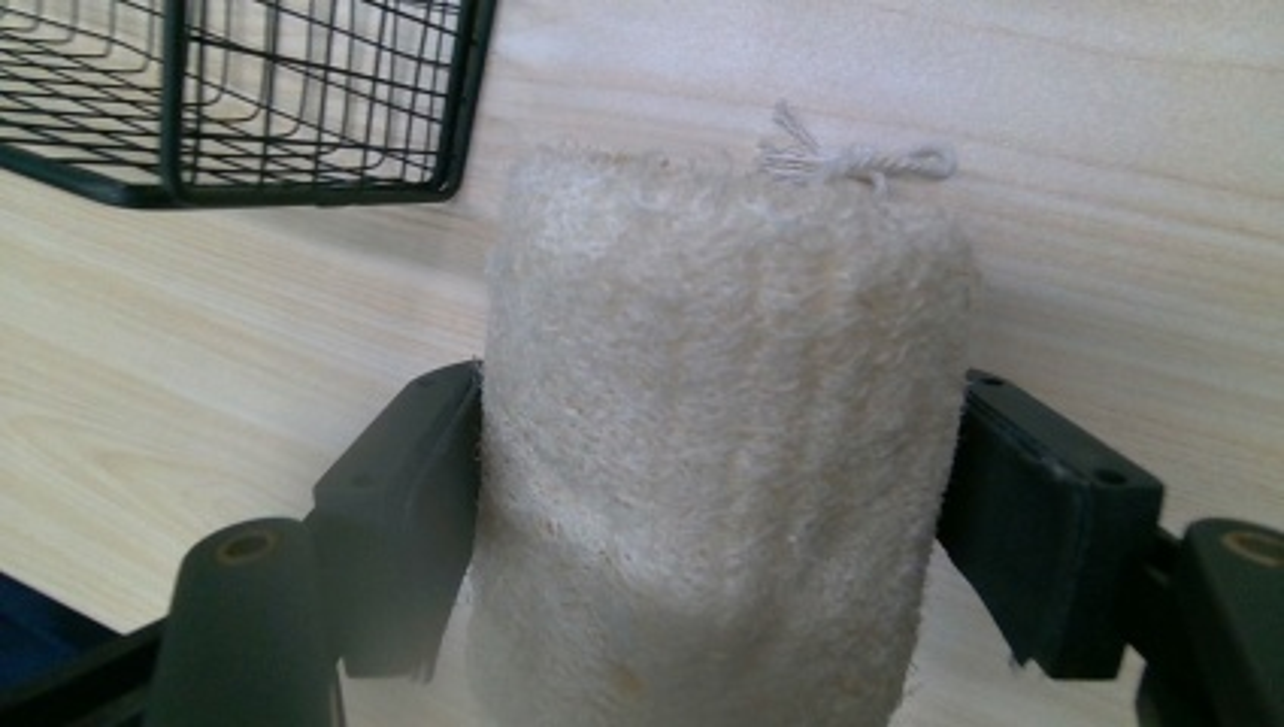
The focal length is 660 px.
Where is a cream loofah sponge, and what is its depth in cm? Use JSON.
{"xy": [713, 440], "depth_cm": 6.8}
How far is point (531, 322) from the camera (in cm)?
7.1
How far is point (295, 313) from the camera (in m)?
0.186
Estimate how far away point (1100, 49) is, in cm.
11.9
